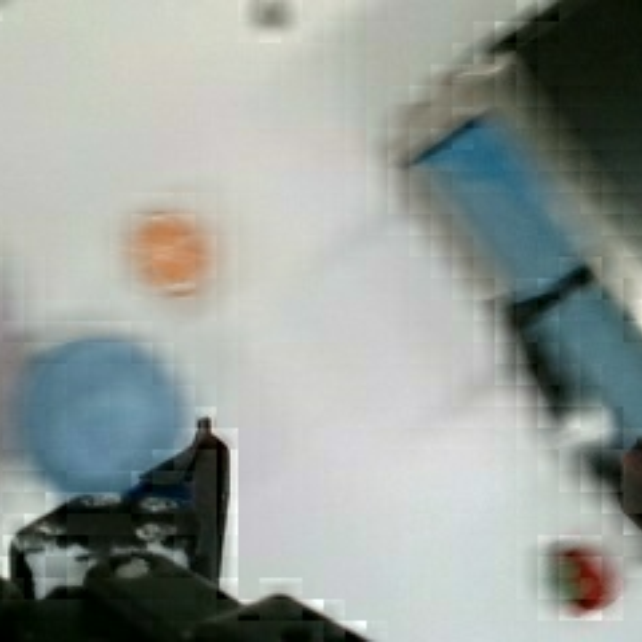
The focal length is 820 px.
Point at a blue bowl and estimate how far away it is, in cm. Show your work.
Pixel: (100, 407)
Endpoints: (37, 461), (153, 362)
Apparent size = √((153 - 37)² + (461 - 362)²) = 153 px
Physical size ≈ 9.4 cm
Depth = focal length · physical size / apparent size = 820 · 9.4 / 153 = 50.4 cm
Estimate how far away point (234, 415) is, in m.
0.521
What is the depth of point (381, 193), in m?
0.517
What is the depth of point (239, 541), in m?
0.523
